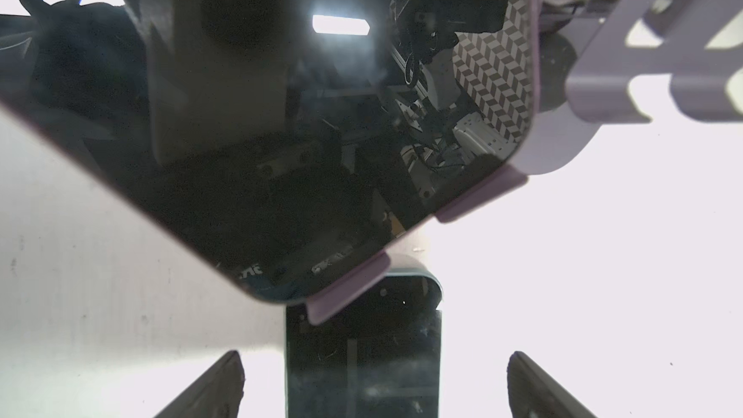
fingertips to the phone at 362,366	2.0 inches
